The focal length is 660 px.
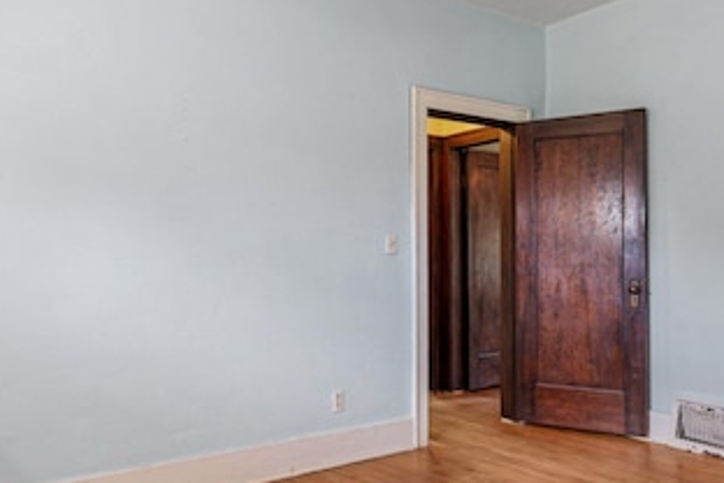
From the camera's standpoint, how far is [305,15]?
3801 mm

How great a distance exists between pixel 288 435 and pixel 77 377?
1168mm

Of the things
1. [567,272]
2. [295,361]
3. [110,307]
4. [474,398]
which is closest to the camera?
[110,307]

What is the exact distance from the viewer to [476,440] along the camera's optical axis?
14.1 feet

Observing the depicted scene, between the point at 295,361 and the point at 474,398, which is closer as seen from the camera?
the point at 295,361

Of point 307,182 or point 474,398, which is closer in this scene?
point 307,182

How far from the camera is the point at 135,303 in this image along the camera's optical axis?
3.17 meters

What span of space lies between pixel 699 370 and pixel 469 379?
7.50 feet

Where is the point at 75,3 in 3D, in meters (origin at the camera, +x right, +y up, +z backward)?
(-1.30, 1.08, -3.08)

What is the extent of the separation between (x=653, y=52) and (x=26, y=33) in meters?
3.68

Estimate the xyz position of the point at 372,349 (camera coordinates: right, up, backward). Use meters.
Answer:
(0.07, -0.66, -3.98)

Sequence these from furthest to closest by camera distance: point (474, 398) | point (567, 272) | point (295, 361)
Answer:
point (474, 398), point (567, 272), point (295, 361)

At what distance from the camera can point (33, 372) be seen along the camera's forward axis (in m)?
2.89

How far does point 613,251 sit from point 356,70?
206 centimetres

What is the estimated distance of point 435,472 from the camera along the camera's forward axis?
3.64 metres

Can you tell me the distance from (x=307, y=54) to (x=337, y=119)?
397mm

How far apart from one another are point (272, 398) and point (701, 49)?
10.9 ft

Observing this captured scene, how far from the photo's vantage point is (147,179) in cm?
322

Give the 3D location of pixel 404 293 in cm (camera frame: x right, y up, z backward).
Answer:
(27, -34, -415)

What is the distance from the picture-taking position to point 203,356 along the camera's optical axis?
334 centimetres

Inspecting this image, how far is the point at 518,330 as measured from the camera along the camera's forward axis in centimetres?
475

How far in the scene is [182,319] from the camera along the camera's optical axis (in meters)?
3.29
